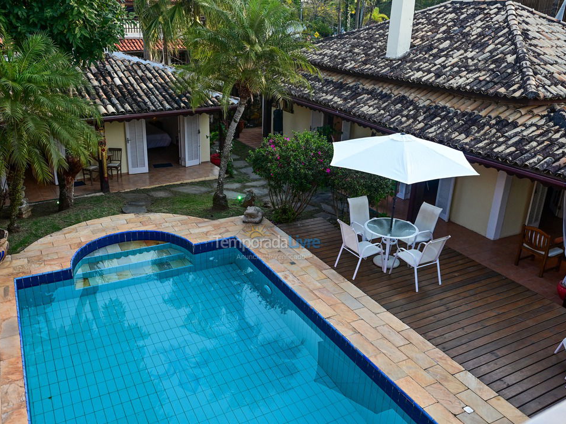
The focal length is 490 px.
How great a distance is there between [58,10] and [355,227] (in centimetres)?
924

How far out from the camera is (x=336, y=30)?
40541mm

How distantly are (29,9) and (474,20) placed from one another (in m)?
12.7

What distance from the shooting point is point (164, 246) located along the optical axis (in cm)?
1234

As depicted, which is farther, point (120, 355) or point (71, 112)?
point (71, 112)

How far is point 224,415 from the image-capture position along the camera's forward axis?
23.7 ft

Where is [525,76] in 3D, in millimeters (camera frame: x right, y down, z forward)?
(5506, -3081, 11231)

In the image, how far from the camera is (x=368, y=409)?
7.45 metres

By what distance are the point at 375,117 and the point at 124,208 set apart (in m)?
7.50

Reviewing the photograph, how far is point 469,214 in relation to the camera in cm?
1311

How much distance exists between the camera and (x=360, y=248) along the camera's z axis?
34.3 ft

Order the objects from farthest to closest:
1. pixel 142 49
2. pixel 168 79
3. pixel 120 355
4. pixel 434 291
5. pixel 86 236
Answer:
pixel 142 49 > pixel 168 79 > pixel 86 236 > pixel 434 291 > pixel 120 355

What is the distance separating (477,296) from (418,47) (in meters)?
8.59

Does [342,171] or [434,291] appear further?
[342,171]

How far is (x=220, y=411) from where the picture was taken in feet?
24.0

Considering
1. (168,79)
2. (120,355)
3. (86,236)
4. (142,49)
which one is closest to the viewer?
(120,355)

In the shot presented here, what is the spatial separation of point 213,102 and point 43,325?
9.87 m

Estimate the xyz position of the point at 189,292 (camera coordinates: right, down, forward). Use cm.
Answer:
(-202, 174, 1046)

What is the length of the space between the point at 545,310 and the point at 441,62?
293 inches

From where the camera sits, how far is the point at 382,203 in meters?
15.0

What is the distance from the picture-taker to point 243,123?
22.8 meters

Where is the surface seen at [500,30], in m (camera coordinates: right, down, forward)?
(6.07, -5.08, 13.75)
